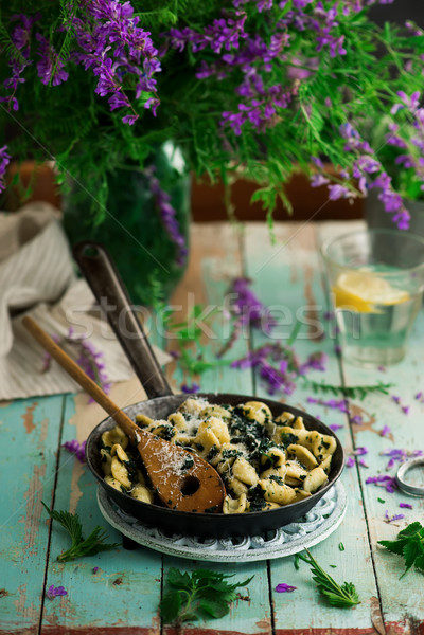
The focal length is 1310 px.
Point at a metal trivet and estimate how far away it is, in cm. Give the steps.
Position in the image: (235, 546)
Opposite edges: (115, 527), (339, 523)
Size in the image = √((339 - 115)² + (527 - 523)²) = 224 px
Real size ≈ 19.5 cm
Distance from the camera = focal length · real size / size in the image = 1310 · 19.5 / 224 = 114.0 cm
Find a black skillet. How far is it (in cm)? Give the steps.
Position in the image: (166, 405)
Opposite edges: (73, 251), (258, 532)
Size in the image = √((258 - 73)² + (532 - 251)²) = 336 px
Real size ≈ 32.8 cm
Distance from the camera = focal length · real size / size in the image = 1310 · 32.8 / 336 = 127.9 cm
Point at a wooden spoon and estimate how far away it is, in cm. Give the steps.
Position in the image: (154, 451)
Opposite edges: (22, 320), (219, 510)
Size in the image = √((219 - 22)² + (510 - 320)²) = 274 px
Real size ≈ 23.9 cm
Distance from the camera = focal length · real size / size in the image = 1310 · 23.9 / 274 = 114.3 cm
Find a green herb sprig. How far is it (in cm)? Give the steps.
Position in the image: (197, 595)
Opposite edges: (160, 603), (252, 577)
Size in the image = √((252 - 160)² + (603 - 577)²) = 96 px
Real size ≈ 8.0 cm
Distance from the camera = focal length · real size / size in the image = 1310 · 8.0 / 96 = 109.2 cm
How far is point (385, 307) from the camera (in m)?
1.434
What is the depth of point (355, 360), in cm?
147.9
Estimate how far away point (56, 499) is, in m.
1.231
